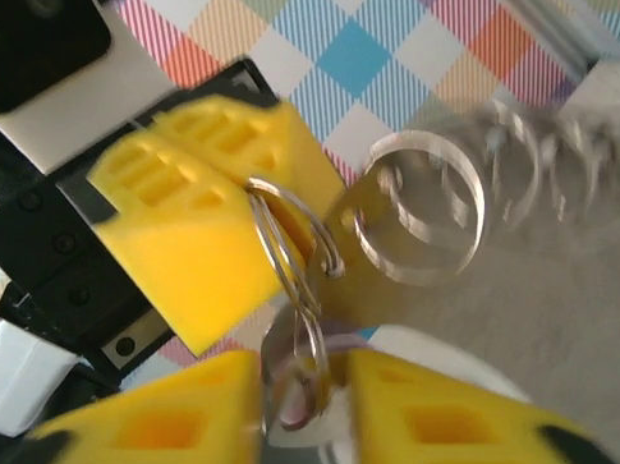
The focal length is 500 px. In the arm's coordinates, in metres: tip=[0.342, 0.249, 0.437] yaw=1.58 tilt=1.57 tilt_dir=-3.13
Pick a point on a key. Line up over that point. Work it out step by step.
Key: pixel (301, 407)
Going straight down, the gripper lands at: (302, 375)
Error right in the picture ~ -0.004 m
Error up in the picture ~ -0.003 m
Picture right, in the arm's axes = (cos(yaw), sin(yaw)) = (cos(1.58), sin(1.58)) = (-0.009, 1.000)
Picture up, in the arm's axes = (-sin(yaw), cos(yaw)) = (-1.000, -0.009)
Move = error right * picture right + error up * picture up = -0.004 * (-0.009, 1.000) + (-0.003) * (-1.000, -0.009) = (0.003, -0.004) m
Target = tip + move = (0.342, 0.249) + (0.003, -0.004) = (0.345, 0.245) m
Distance to move = sqrt(0.003**2 + (-0.004)**2) = 0.005 m
Already lined up (within 0.02 m)? 0.005 < 0.02, so yes
